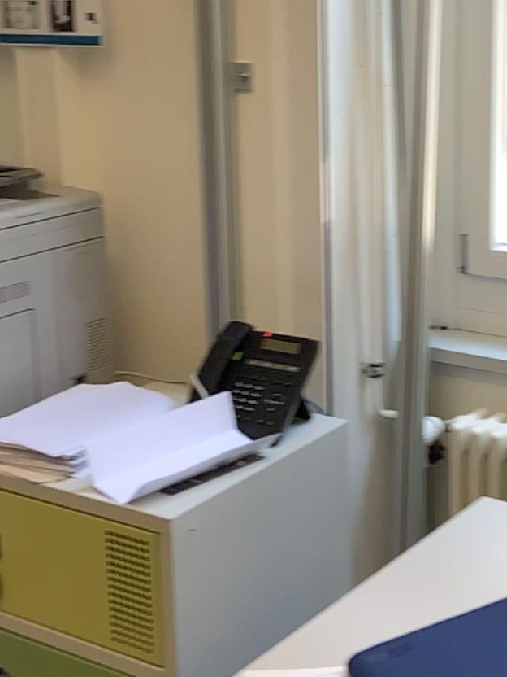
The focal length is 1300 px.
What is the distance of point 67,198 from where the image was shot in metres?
2.65

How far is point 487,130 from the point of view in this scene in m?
2.72

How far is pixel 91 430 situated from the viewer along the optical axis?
2.31m

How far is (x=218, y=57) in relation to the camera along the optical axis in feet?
8.18

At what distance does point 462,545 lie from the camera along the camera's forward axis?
2.08 metres

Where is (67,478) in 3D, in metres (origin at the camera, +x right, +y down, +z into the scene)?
(-0.31, 0.23, 2.19)

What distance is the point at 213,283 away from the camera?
2.69 meters

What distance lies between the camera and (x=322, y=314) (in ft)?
8.42

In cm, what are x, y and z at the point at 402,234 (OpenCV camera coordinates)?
(30, -21, 257)

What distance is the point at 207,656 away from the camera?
2.17 meters

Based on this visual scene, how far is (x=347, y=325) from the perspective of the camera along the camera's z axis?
259cm

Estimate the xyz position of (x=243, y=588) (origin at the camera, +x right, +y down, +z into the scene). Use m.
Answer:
(-0.01, 0.41, 2.22)
